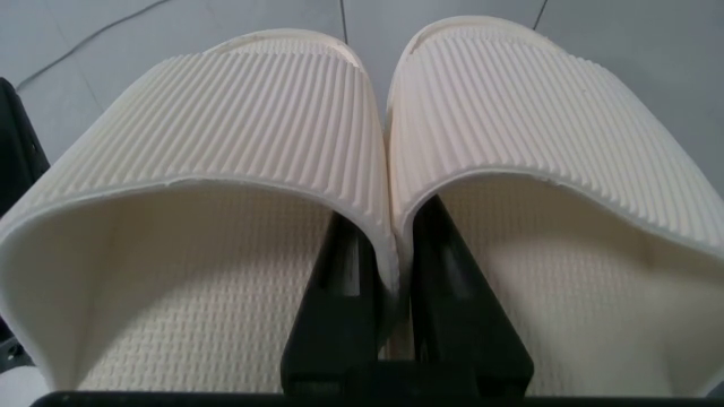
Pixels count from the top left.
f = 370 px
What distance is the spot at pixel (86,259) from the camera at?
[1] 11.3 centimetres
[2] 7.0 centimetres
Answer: 1
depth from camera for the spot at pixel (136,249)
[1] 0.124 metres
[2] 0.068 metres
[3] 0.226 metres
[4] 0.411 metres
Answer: 1
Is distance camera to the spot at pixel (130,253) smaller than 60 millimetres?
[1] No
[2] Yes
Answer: 1
